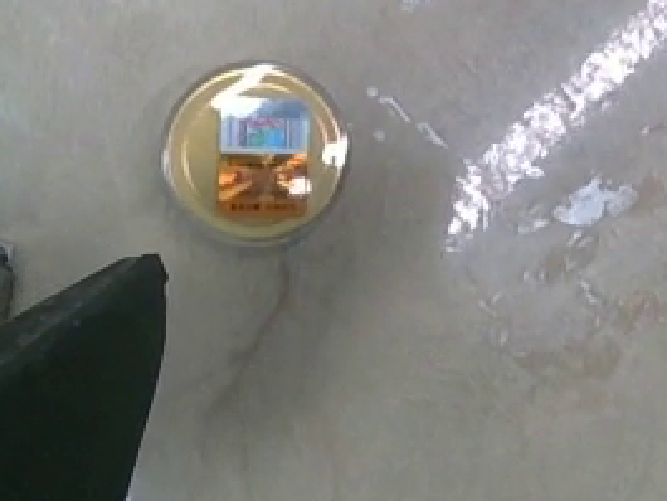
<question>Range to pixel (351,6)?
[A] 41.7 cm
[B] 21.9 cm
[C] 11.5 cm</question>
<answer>B</answer>
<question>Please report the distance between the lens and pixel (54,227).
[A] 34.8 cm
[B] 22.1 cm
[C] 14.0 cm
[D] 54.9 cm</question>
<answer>B</answer>
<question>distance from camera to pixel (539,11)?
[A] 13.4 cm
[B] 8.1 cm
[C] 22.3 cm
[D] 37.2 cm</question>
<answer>C</answer>
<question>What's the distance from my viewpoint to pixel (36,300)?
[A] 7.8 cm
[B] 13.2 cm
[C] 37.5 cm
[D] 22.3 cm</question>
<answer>D</answer>
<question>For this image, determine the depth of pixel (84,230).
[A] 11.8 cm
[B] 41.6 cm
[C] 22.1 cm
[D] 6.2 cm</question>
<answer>C</answer>
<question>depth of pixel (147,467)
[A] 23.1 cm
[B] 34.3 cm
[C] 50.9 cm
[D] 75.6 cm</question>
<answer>A</answer>
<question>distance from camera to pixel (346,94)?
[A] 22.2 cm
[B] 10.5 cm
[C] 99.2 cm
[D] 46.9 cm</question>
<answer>A</answer>
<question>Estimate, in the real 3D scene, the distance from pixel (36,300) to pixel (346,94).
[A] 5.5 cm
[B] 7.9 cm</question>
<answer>B</answer>
